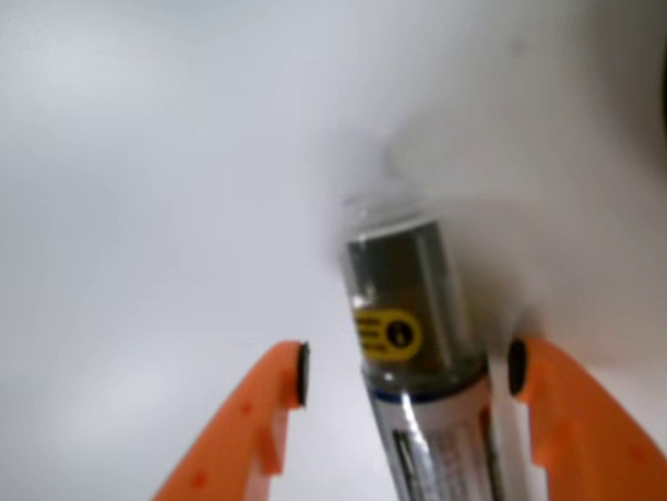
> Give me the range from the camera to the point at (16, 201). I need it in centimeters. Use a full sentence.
From the lens, the point at (16, 201) is about 13.4 cm away.
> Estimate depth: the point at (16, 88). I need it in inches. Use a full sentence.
From the viewpoint of this photo, the point at (16, 88) is 4.7 in away.
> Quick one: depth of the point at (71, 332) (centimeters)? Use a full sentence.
The distance from the camera to the point at (71, 332) is 14.7 cm.
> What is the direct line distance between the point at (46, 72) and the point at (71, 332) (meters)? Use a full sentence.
The 3D distance between the point at (46, 72) and the point at (71, 332) comes to 0.092 m.
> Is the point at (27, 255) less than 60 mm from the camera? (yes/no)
no
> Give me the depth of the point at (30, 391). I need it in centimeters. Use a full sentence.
The camera sees the point at (30, 391) at a depth of 16.3 cm.
